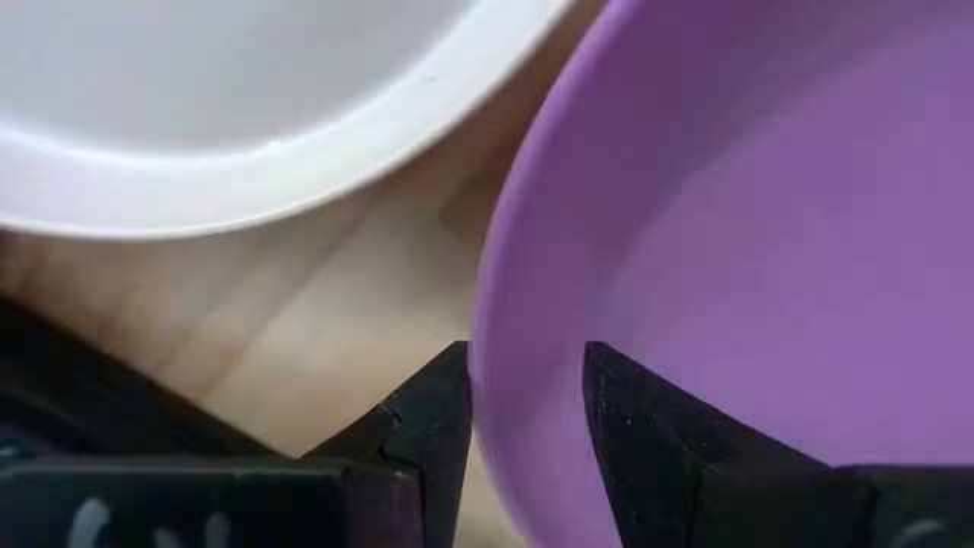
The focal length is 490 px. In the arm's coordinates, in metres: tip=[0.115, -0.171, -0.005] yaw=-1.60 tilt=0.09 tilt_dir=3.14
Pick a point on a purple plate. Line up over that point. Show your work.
Purple plate: pixel (732, 230)
Where the gripper would land: (535, 364)
Error right in the image ~ 0.042 m
Error up in the image ~ 0.028 m
Image right, in the arm's axes = (cos(yaw), sin(yaw)) = (cos(-1.60), sin(-1.60)) = (-0.029, -1.000)
Image up, in the arm's axes = (-sin(yaw), cos(yaw)) = (1.000, -0.029)
Move = error right * image right + error up * image up = 0.042 * (-0.029, -1.000) + 0.028 * (1.000, -0.029) = (0.027, -0.043) m
Target = tip + move = (0.115, -0.171) + (0.027, -0.043) = (0.142, -0.214) m
Distance to move = sqrt(0.027**2 + (-0.043)**2) = 0.051 m
Lined up to begin with (within 0.02 m)? 0.051 >= 0.02, so no
